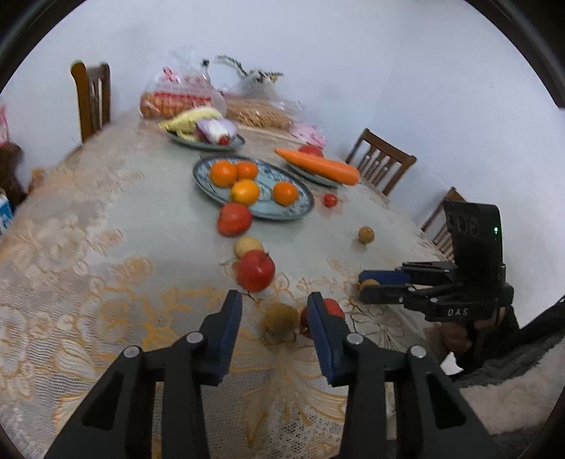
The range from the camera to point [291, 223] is two hundred seventy-four millimetres.
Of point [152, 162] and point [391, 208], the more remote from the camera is point [391, 208].
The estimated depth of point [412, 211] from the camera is one thousand one hundred seventy-five millimetres.
